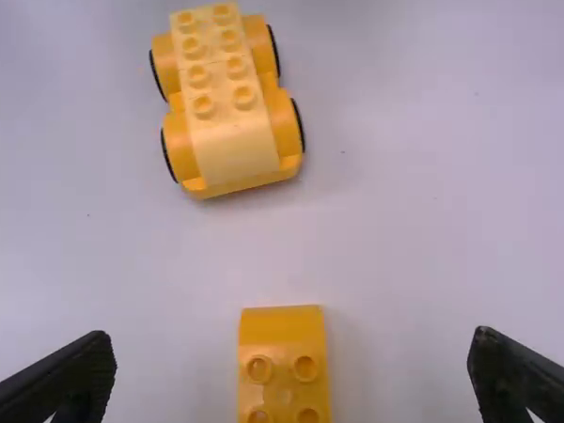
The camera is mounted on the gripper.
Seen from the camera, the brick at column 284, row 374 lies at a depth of 4.7 in.
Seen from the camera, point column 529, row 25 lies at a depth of 8.2 in.
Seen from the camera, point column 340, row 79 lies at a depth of 7.8 in.
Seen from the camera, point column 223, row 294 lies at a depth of 6.2 in.
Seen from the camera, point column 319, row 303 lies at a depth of 6.1 in.
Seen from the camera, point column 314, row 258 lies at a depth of 6.4 in.
